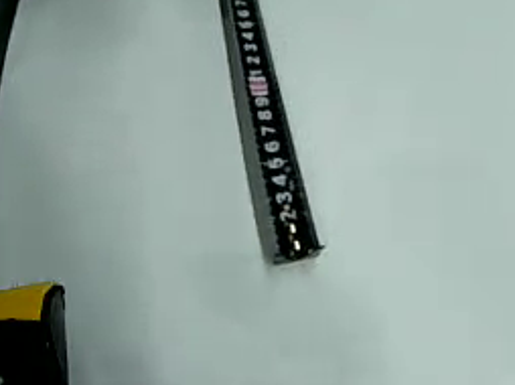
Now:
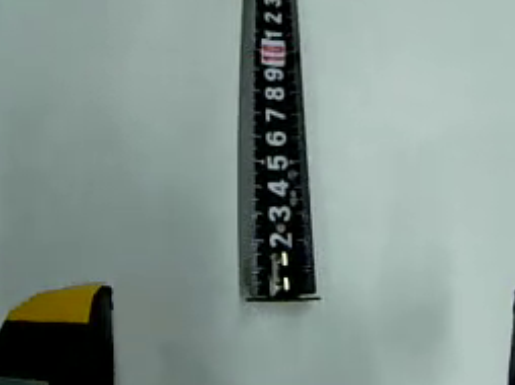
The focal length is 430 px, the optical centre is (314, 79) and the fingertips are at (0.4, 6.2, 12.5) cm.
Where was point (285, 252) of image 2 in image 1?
[292, 223]
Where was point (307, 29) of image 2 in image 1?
[277, 69]
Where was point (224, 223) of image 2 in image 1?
[243, 217]
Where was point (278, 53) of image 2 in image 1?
[262, 86]
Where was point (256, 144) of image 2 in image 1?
[259, 153]
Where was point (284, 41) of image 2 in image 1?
[265, 76]
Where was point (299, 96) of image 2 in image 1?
[283, 116]
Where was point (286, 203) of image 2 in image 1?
[287, 189]
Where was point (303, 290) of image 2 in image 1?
[311, 246]
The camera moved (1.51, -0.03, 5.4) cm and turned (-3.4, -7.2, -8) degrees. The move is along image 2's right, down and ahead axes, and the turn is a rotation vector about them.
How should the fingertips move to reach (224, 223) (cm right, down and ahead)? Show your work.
Match in image 1: (243, 217)
Lens distortion: small
With the camera's turn undone = (243, 217) rotated by (3.4, 7.2, 8) degrees = (282, 180)
Parallax in x = 282 - 224 = 58 px
Pixels from centre = 282 - 314 = -32 px
Depth = (focal length · move right - pixels from centre · move ahead) / parallax = (430 · 1.51 - (-32) · 5.4) / 58 = (649.3 - (-172.8)) / 58 = 822.1 / 58 = 14.2 cm
Right of the camera ≈ -3.2 cm
Down from the camera ≈ 5.1 cm
Offset = (right, down, depth) - fingertips = (-3.2, 5.1, 14.2) - (0.4, 6.2, 12.5) = (-3.6, -1.1, 1.7) cm
Would closing now pinch that exact spot? no
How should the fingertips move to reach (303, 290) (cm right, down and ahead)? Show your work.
Match in image 1: (311, 246)
Lens distortion: too large to triangulate
Depth by eye ≈ 13.4 cm
Right of the camera ≈ -0.4 cm
Down from the camera ≈ 7.2 cm
Offset = (right, down, depth) - fingertips = (-0.4, 7.2, 13.4) - (0.4, 6.2, 12.5) = (-0.8, 1.0, 0.9) cm
Would closing now pinch that exact spot? maybe
